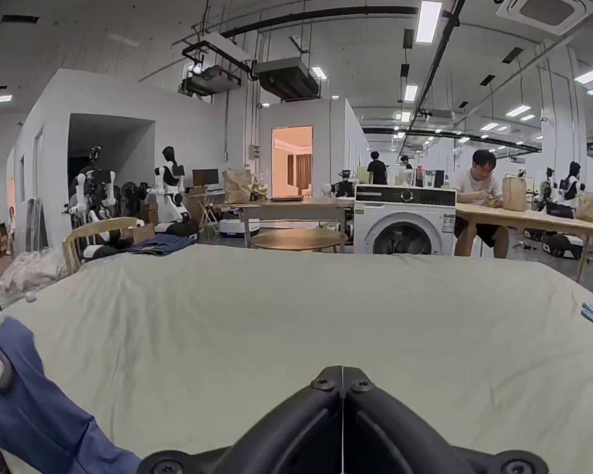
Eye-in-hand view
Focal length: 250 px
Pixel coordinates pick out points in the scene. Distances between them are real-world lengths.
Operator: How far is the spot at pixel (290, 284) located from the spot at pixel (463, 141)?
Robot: 8.19 m.
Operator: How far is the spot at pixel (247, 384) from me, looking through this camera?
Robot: 0.33 m.
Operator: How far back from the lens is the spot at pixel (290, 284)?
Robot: 0.71 m.
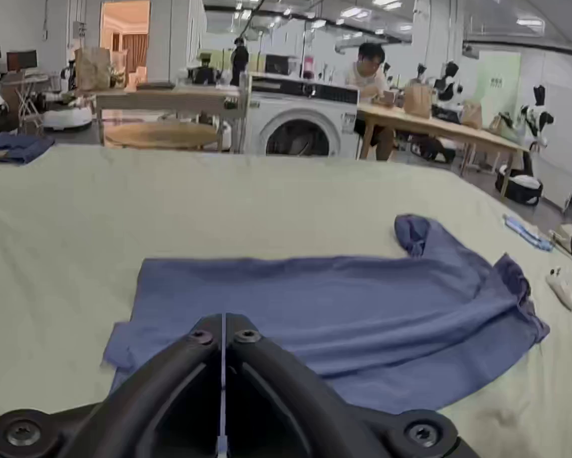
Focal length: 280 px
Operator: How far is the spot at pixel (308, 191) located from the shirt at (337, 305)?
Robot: 0.40 m.
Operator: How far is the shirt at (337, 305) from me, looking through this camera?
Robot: 0.39 m.
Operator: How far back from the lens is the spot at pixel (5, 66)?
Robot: 2.50 m.
